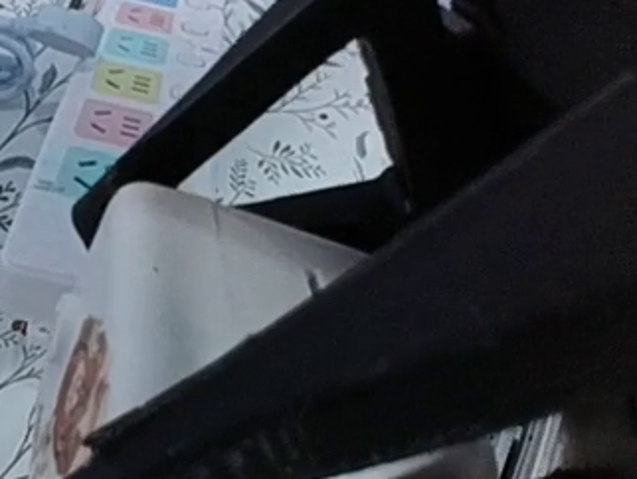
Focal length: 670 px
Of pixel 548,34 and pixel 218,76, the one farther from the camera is pixel 218,76.
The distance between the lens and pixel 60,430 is 8.8 cm.
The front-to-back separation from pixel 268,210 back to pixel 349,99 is 38.5 cm.
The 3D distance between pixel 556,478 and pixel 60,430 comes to 6.7 cm.
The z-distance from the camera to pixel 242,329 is 8.3 cm.
